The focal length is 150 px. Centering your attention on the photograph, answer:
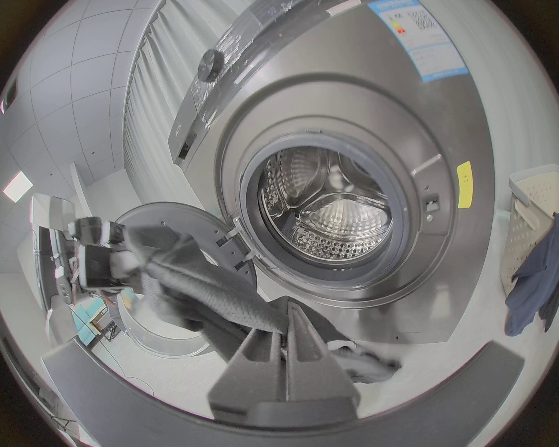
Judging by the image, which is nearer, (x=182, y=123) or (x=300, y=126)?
(x=300, y=126)

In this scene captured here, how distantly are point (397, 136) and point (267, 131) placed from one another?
0.179 metres

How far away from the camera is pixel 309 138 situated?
0.592 feet

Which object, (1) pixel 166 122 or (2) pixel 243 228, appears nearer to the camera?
(2) pixel 243 228

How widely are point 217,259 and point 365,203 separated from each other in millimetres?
482

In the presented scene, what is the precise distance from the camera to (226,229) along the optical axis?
1.189ft

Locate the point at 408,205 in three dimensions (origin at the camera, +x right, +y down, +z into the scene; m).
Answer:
(0.165, -0.024, 0.158)

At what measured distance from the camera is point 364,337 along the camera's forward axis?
1.202 ft

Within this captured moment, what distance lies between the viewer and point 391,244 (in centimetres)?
19.8

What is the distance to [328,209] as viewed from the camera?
0.553m

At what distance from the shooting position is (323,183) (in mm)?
498

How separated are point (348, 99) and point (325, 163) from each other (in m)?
0.329

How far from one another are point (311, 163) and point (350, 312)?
18.07 inches

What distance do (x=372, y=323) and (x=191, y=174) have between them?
622mm

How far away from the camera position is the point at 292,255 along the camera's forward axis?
412mm

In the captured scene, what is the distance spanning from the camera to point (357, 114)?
14.0cm

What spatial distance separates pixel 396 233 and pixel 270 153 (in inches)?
8.77

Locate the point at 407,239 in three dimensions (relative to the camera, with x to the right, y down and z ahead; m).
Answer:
(0.185, 0.023, 0.178)

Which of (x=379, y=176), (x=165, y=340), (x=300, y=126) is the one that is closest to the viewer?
(x=379, y=176)

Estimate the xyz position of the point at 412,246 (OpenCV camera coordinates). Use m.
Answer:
(0.198, 0.034, 0.179)

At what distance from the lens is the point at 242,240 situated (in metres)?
0.400

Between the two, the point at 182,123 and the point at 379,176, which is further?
the point at 182,123

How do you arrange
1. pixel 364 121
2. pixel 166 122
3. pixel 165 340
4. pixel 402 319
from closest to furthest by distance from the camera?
pixel 364 121, pixel 402 319, pixel 165 340, pixel 166 122
